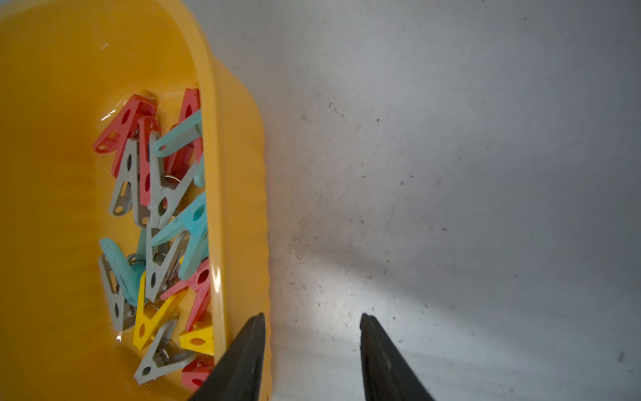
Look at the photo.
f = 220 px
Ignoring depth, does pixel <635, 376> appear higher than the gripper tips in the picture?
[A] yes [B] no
[B]
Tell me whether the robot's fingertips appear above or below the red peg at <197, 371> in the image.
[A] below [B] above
[B]
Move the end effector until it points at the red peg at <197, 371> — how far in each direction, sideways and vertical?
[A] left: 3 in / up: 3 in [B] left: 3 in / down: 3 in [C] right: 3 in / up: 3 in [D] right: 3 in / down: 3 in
[B]
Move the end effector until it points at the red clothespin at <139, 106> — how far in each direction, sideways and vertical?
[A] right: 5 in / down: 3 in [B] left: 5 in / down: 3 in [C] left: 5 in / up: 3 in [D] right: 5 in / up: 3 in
[C]
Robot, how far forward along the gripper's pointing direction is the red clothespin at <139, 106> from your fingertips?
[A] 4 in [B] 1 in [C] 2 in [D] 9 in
[A]
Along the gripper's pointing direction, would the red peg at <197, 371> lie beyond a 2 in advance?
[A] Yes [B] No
[B]
